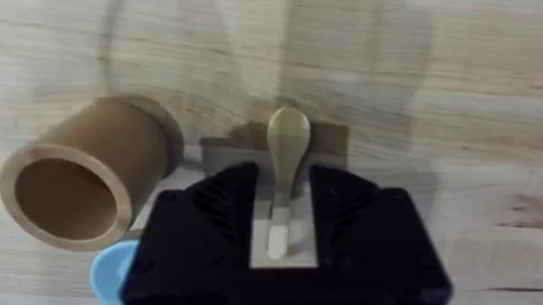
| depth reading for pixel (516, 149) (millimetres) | 198 |
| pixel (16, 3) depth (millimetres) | 165 |
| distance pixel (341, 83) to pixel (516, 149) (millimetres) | 117 |
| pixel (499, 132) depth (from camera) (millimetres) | 193 |
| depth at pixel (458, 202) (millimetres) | 215 |
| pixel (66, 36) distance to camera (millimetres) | 172 |
